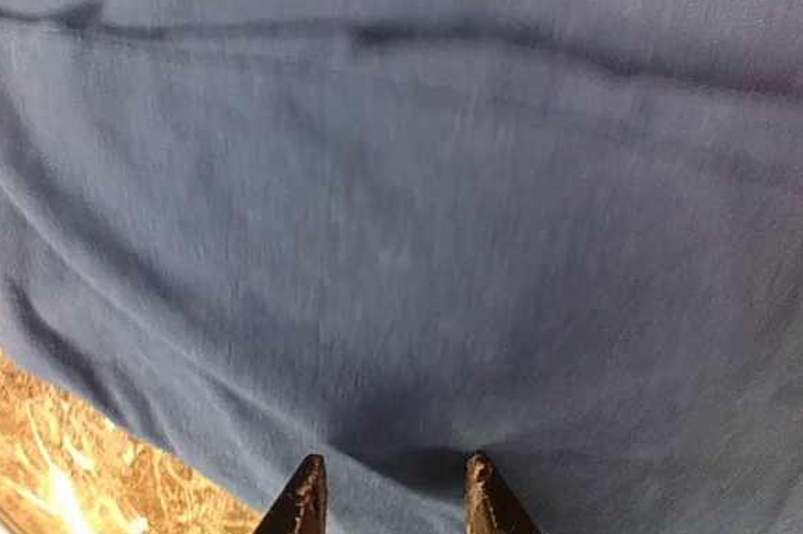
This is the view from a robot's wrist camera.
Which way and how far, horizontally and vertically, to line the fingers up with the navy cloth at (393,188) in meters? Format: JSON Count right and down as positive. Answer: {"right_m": -0.001, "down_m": -0.056}
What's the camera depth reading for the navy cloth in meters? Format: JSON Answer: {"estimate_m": 0.089}
